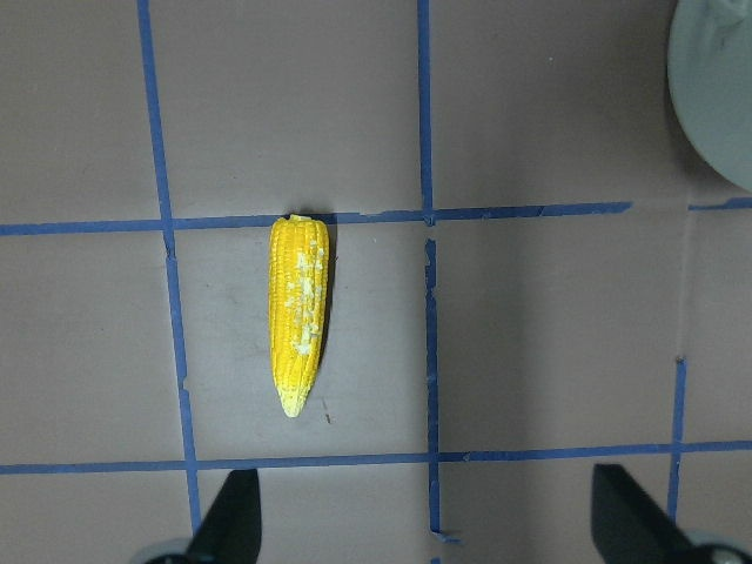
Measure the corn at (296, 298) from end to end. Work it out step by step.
Real span: about 17.9 cm
Edge pixels: (291, 416), (300, 217)
Apparent span = sqrt((300 - 291)^2 + (416 - 217)^2) = 199 px
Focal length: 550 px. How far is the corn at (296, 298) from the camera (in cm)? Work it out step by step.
Depth = focal length * real span / apparent span = 550 * 17.9 / 199 = 49.5 cm
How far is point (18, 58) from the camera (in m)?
0.462
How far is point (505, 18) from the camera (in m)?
0.457
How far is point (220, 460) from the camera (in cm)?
53.9
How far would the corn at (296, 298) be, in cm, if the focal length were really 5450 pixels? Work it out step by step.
Depth = focal length * real span / apparent span = 5450 * 17.9 / 199 = 490.2 cm
